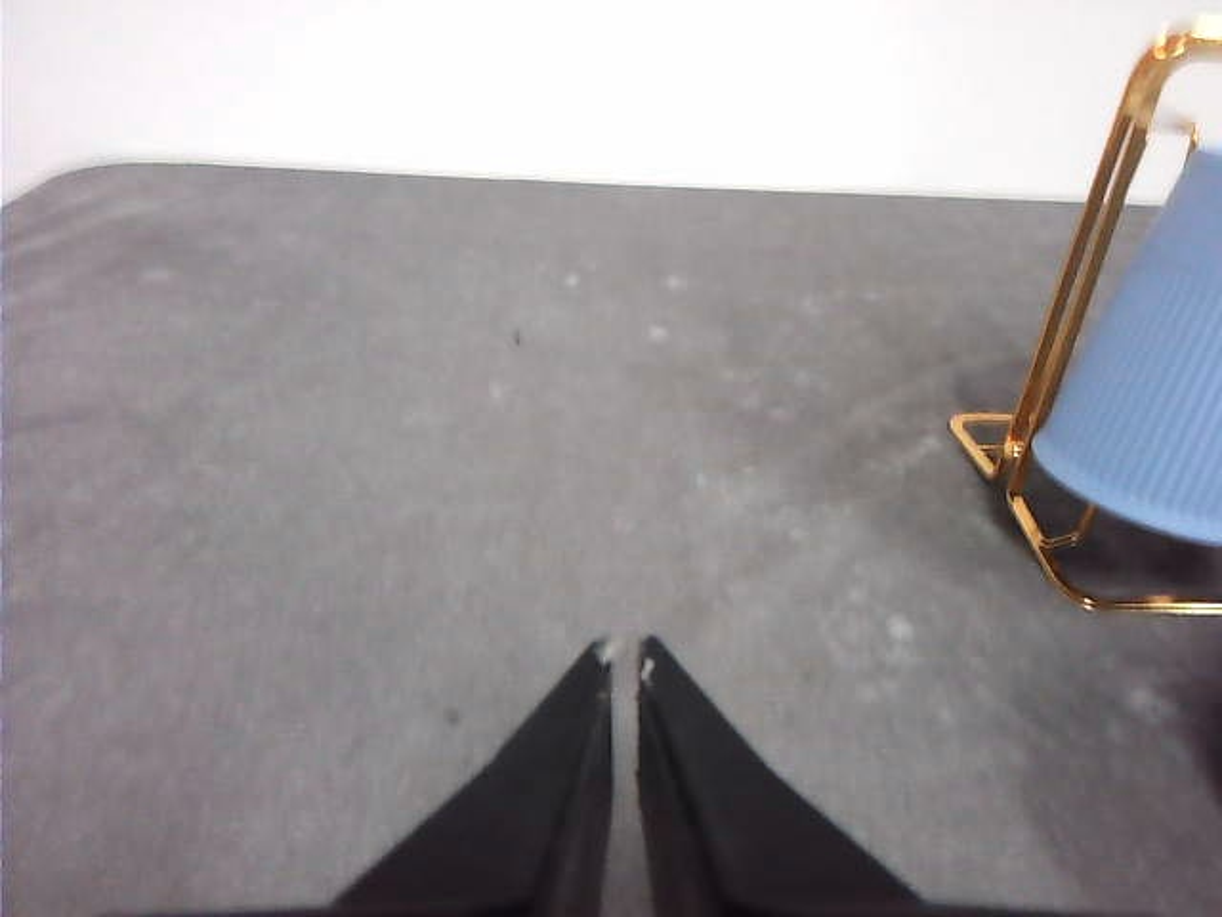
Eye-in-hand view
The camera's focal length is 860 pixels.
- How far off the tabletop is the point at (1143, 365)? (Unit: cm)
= 9.1
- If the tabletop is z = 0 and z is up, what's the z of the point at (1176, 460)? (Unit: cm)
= 6.9
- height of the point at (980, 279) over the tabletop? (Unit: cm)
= 0.0
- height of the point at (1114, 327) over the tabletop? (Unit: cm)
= 9.6
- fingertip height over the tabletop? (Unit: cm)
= 12.0
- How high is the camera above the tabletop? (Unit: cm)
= 21.4
